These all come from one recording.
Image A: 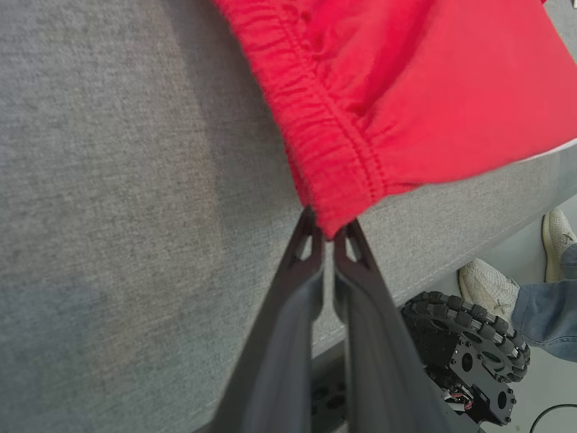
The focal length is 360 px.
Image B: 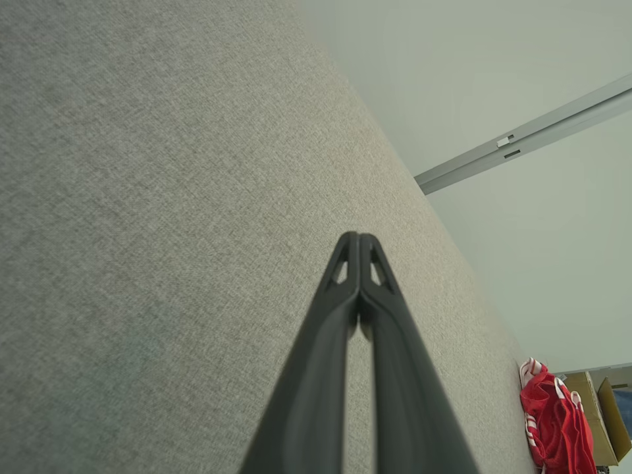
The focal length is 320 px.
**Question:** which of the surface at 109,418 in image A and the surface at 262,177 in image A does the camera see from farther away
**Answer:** surface at 262,177 in image A

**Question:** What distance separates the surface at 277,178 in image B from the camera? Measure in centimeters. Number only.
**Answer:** 20.2

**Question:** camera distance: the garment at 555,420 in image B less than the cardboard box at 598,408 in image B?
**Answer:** Yes.

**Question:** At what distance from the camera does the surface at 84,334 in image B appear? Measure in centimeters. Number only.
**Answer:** 11.5

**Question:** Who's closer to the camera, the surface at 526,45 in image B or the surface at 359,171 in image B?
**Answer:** surface at 359,171 in image B

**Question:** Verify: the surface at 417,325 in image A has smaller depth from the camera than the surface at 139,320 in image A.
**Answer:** No.

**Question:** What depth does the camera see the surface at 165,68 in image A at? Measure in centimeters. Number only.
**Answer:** 11.6

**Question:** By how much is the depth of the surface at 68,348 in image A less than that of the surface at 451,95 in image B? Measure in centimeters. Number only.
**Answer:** 44.6

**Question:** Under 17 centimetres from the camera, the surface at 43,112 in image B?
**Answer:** Yes.

